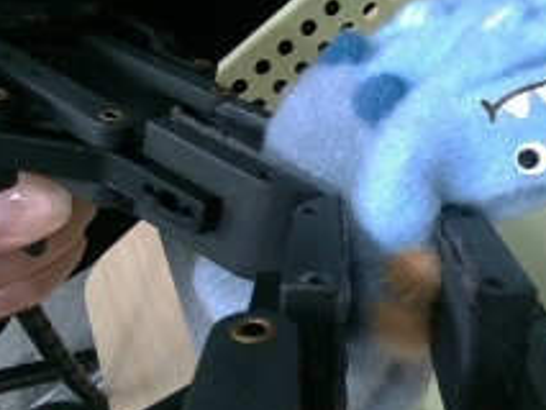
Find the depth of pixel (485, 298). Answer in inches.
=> 2.6 in.
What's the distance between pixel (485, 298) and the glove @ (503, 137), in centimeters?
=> 5.2 cm.
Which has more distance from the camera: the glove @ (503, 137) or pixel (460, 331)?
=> The glove @ (503, 137).
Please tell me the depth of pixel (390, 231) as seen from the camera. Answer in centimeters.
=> 10.1 cm.
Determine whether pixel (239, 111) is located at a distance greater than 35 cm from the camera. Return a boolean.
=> False
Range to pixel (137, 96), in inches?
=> 6.5 in.
